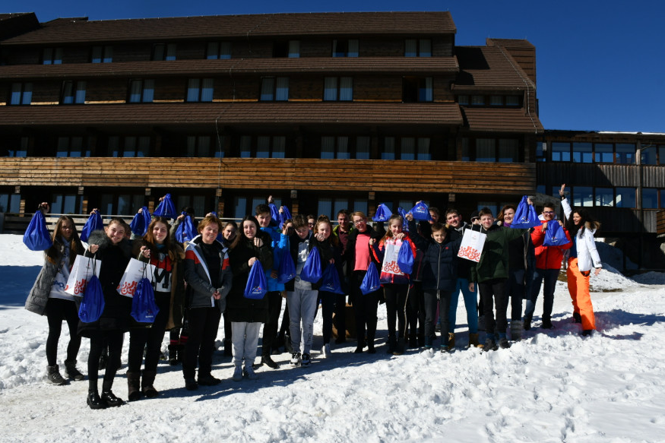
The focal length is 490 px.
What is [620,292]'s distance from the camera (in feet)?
44.4

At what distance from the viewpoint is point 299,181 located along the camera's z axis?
21.1 m

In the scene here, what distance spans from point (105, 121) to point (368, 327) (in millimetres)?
19971

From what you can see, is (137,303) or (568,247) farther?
(568,247)

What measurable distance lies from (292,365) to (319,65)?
18.9 metres

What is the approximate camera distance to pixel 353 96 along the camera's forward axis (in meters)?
22.6

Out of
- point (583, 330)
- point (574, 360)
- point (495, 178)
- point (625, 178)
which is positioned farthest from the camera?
point (625, 178)

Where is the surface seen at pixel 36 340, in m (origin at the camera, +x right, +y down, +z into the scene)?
(-4.12, 1.66, 6.90)

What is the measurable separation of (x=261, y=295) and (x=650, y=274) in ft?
73.8

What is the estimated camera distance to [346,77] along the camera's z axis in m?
22.9

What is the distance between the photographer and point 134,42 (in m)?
25.4

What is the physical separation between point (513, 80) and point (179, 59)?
16.2 meters

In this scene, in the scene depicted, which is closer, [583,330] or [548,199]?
[583,330]

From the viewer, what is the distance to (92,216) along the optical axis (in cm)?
825

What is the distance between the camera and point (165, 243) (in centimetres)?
513

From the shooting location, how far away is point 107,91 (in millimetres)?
24277

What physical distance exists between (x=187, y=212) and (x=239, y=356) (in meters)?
3.70

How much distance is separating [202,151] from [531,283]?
62.5 feet

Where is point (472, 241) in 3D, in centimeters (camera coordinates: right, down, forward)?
(185, 26, 651)

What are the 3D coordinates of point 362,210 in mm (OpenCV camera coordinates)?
(1331, -495, 21555)

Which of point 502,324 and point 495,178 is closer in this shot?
point 502,324

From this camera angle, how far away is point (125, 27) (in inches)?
1052

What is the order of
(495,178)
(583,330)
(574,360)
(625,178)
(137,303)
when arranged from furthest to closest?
(625,178)
(495,178)
(583,330)
(574,360)
(137,303)
